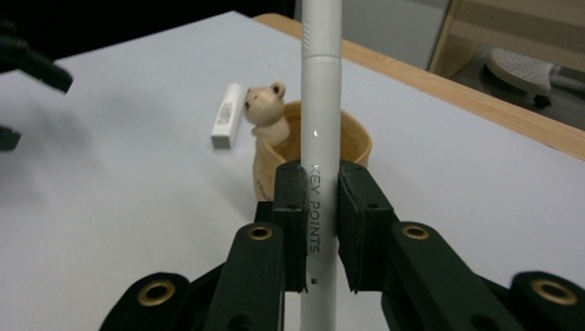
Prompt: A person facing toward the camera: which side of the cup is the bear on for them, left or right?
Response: right

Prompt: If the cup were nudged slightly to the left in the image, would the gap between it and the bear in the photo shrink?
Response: yes

